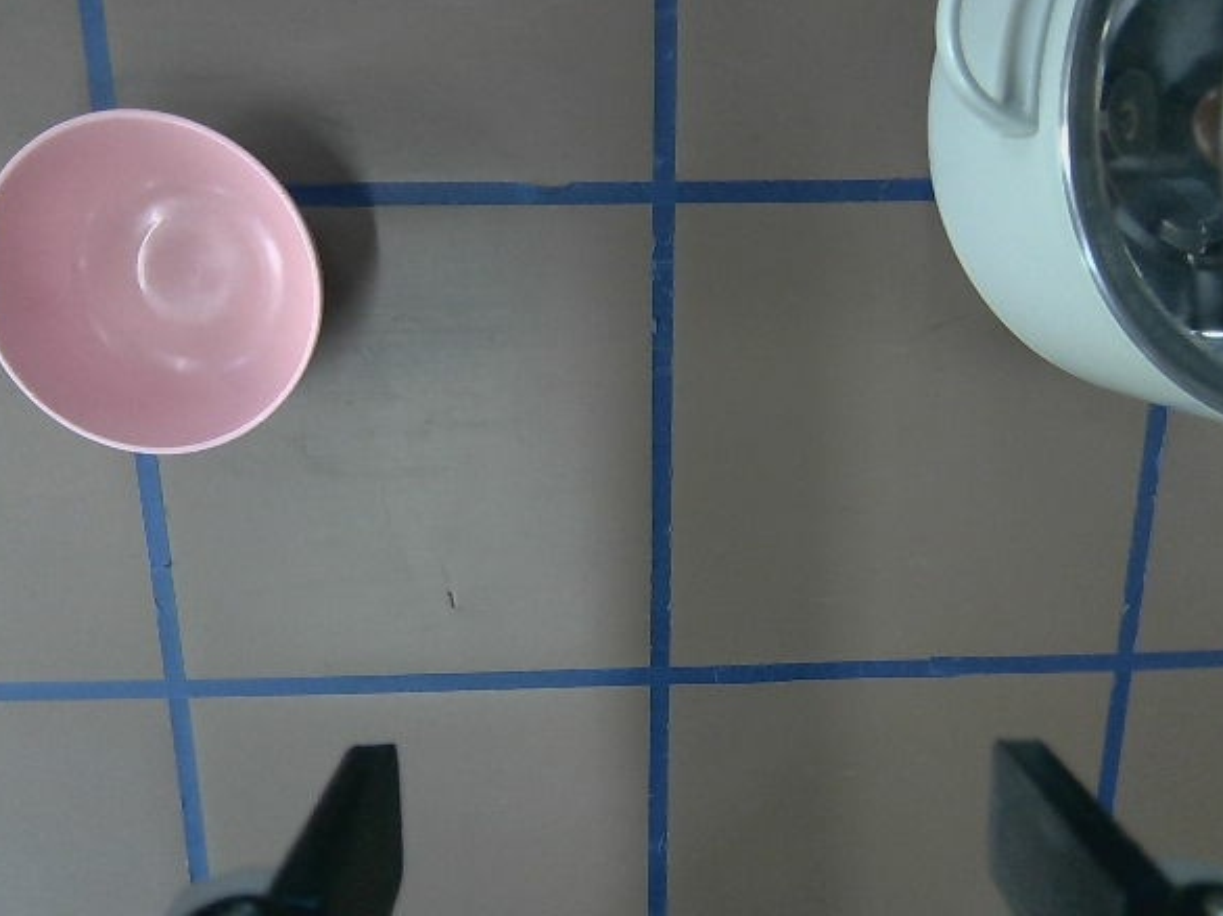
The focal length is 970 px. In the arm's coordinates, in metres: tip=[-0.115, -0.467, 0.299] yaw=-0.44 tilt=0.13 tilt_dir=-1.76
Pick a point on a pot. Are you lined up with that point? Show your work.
Pot: pixel (1075, 32)
Going straight down, the gripper lands at: (620, 395)
Offset right in the picture ≈ 0.135 m
Offset up in the picture ≈ 0.140 m
Picture right, in the arm's axes = (cos(yaw), sin(yaw)) = (cos(-0.44), sin(-0.44)) = (0.905, -0.426)
Picture up, in the arm's axes = (-sin(yaw), cos(yaw)) = (0.426, 0.905)
Move = offset right × picture right + offset up × picture up = 0.135 × (0.905, -0.426) + 0.140 × (0.426, 0.905) = (0.182, 0.069) m
Target = tip + move = (-0.115, -0.467) + (0.182, 0.069) = (0.067, -0.398) m
Distance to move = √(0.182² + 0.069²) = 0.195 m
Lined up (within 0.02 m)? 0.195 ≥ 0.02, so no
